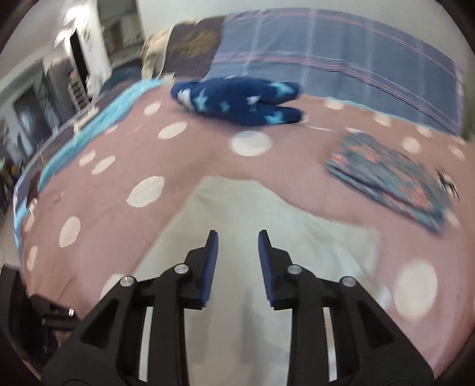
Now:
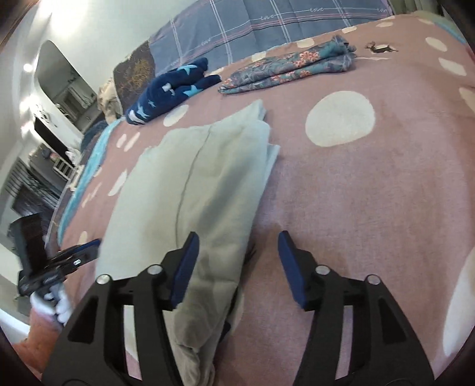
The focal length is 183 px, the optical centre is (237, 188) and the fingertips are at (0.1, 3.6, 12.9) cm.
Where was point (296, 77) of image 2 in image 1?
[403, 213]
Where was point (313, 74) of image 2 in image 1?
[416, 221]
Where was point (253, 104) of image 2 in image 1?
[371, 233]
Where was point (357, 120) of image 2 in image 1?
[424, 295]
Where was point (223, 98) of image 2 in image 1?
[327, 175]
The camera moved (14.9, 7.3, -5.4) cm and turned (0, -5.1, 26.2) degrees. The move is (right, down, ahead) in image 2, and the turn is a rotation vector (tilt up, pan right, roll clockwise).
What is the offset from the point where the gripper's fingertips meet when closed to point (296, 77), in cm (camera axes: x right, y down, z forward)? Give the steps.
Same point in image 1: (403, 213)
Lens distortion: too large to triangulate
Depth by eye ≈ 19.8 cm
Right of the camera ≈ 7.6 cm
Down from the camera ≈ -14.4 cm
Offset = (right, down, depth) - fingertips = (7.6, -14.4, 19.8) - (0.1, 3.6, 12.9) = (7.5, -18.0, 6.9) cm
Between the fingers? no
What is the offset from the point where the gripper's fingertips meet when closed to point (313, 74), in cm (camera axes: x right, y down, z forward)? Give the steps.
Same point in image 1: (416, 221)
Lens distortion: too large to triangulate
Depth by eye ≈ 18.2 cm
Right of the camera ≈ 9.5 cm
Down from the camera ≈ -14.3 cm
Offset = (right, down, depth) - fingertips = (9.5, -14.3, 18.2) - (0.1, 3.6, 12.9) = (9.4, -17.9, 5.3) cm
Between the fingers? no
